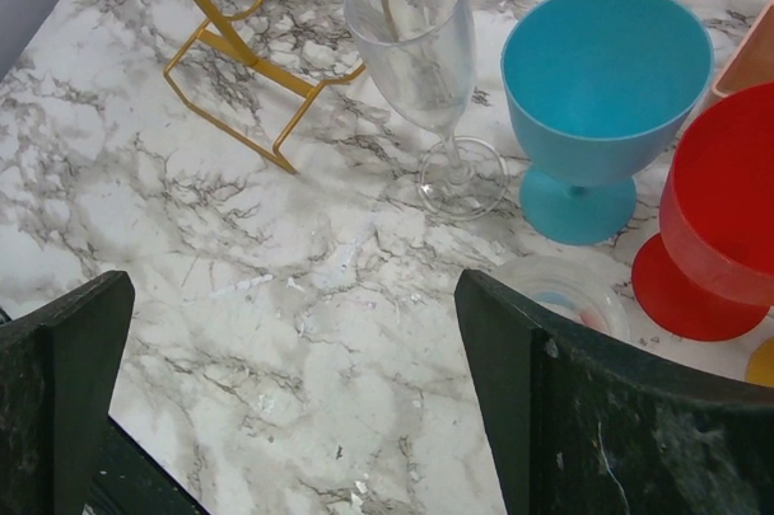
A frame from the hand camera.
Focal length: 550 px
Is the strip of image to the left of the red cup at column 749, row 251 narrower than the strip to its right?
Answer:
no
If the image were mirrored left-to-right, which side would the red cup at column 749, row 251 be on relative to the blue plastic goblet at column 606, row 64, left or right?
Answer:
left
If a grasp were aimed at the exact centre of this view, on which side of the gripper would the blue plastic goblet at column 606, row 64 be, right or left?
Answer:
right
